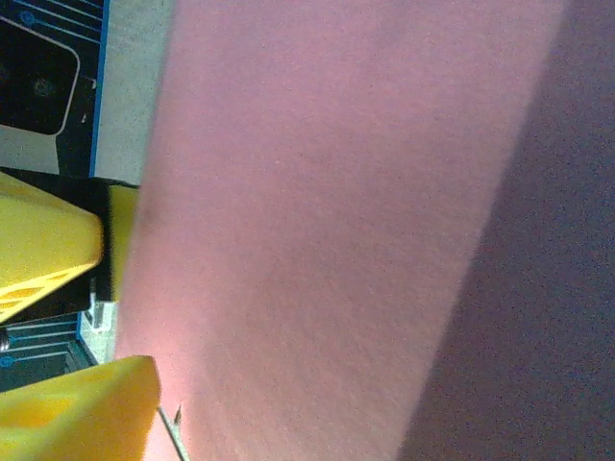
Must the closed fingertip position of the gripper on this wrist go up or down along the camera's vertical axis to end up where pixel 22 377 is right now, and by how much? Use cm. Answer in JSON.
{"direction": "down", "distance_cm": 20.9}

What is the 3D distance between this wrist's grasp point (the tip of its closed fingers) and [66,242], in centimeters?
8.2

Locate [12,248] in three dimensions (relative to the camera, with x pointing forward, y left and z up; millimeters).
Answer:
(104, 83, -4)

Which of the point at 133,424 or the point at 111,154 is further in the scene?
the point at 111,154

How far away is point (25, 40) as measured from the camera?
16.3 cm

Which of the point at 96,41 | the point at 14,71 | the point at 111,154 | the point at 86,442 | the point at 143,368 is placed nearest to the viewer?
the point at 86,442

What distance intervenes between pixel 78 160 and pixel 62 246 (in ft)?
2.070

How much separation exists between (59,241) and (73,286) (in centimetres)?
8.5

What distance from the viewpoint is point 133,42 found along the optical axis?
1.551 feet

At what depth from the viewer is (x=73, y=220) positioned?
0.114m

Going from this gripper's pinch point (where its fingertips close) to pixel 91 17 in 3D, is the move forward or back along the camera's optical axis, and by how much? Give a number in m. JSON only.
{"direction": "forward", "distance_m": 0.522}

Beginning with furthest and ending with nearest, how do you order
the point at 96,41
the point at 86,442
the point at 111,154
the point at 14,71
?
the point at 96,41, the point at 111,154, the point at 14,71, the point at 86,442

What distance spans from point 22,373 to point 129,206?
2.139ft

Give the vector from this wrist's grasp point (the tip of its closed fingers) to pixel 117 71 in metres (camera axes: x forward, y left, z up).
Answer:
(0.423, 0.266, 0.260)

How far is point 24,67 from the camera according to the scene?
16.9 cm

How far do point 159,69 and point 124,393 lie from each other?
0.407 metres

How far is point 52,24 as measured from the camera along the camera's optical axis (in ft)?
1.913

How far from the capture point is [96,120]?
1.999 ft

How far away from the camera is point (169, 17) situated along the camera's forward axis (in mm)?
390

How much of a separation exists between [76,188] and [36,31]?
1.869 ft

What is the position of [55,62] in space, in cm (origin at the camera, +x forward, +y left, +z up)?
(17.7, 12.1, 8.2)

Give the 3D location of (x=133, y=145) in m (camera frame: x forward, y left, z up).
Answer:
(0.454, 0.213, 0.108)

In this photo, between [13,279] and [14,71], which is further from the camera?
[14,71]

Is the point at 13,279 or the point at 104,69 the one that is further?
the point at 104,69

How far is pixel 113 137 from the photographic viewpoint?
514mm

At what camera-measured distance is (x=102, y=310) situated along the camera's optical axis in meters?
0.515

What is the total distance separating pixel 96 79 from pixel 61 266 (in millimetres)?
648
